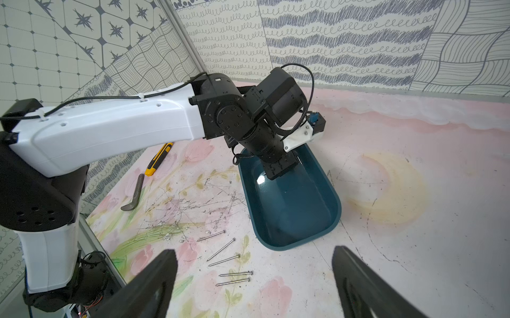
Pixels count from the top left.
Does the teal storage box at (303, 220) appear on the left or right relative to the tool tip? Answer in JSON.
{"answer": "right"}
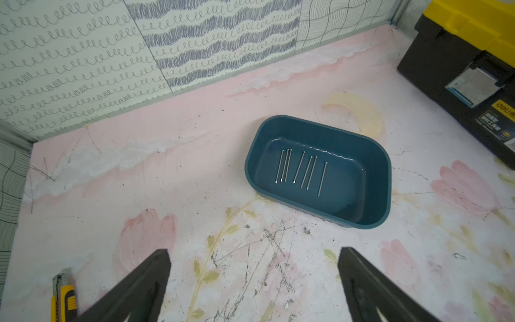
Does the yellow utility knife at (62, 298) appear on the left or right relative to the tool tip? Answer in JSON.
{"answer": "left"}
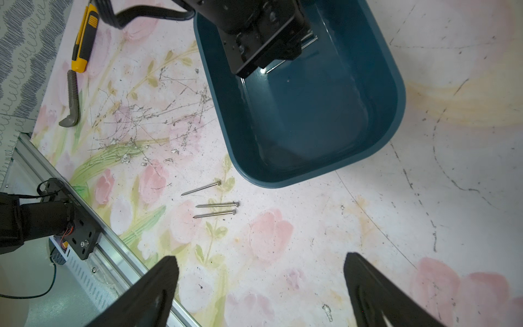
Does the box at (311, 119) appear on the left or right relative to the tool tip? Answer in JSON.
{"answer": "right"}
